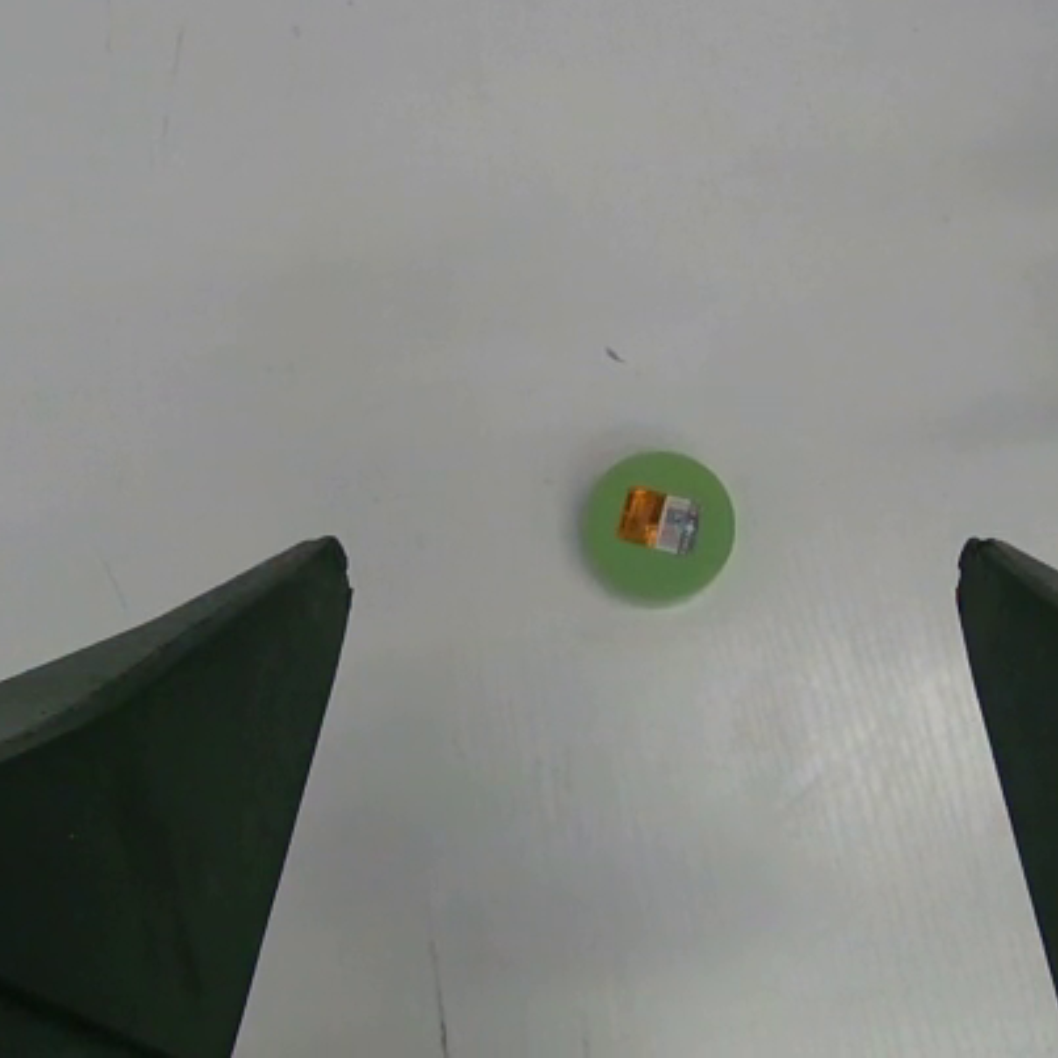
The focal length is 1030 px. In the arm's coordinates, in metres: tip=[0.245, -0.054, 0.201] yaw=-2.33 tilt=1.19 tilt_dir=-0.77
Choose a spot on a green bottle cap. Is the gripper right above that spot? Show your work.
Green bottle cap: at (662, 531)
Where the gripper would land: (649, 676)
Offset right in the picture ≈ 0.005 m
Offset up in the picture ≈ 0.043 m
Picture right, in the arm's axes = (cos(yaw), sin(yaw)) = (cos(-2.33), sin(-2.33)) = (-0.688, -0.725)
Picture up, in the arm's axes = (-sin(yaw), cos(yaw)) = (0.725, -0.688)
Move = offset right * picture right + offset up * picture up = 0.005 * (-0.688, -0.725) + 0.043 * (0.725, -0.688) = (0.028, -0.033) m
Target = tip + move = (0.245, -0.054) + (0.028, -0.033) = (0.273, -0.087) m
Distance to move = sqrt(0.028^2 + (-0.033)^2) = 0.043 m
Lined up (within 0.02 m)? 0.043 >= 0.02, so no
